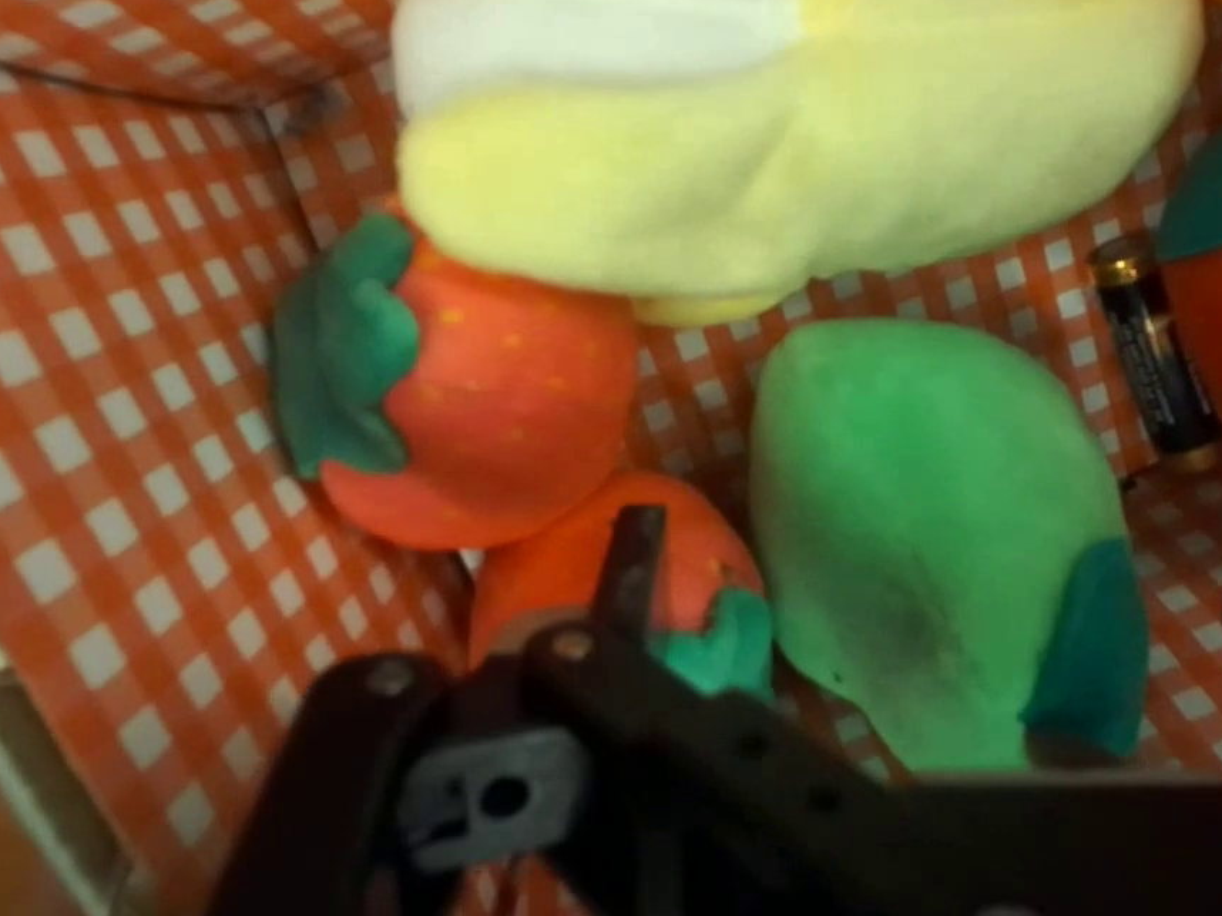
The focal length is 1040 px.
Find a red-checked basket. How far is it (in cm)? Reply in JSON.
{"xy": [100, 489], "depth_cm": 12.1}
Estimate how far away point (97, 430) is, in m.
0.124
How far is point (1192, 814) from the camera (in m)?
0.092
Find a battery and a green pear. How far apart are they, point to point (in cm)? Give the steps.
Battery: pixel (1152, 354), depth ≈ 19.8 cm
Green pear: pixel (925, 505), depth ≈ 14.6 cm
Gap across the image ≈ 5.7 cm
Depth gap = 19.8 − 14.6 = 5.2 cm
Total distance = √(gap across the image² + depth gap²) = √(5.7² + 5.2²) = 7.7 cm
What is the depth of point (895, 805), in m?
0.085
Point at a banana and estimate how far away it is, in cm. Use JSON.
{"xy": [796, 133], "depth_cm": 13.3}
